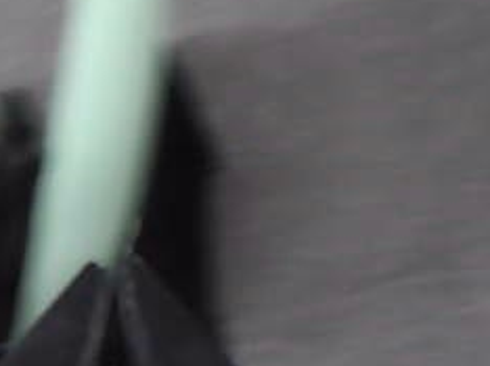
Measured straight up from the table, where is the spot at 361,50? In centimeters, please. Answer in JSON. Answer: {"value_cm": 0.0}
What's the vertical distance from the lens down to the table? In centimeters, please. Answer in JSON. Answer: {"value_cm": 31.6}
